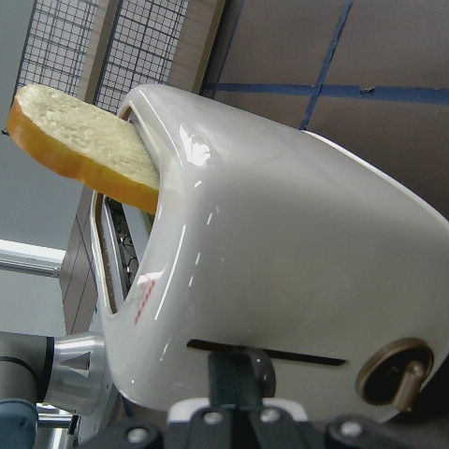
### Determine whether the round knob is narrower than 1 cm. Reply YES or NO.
NO.

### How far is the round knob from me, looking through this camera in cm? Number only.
19.7

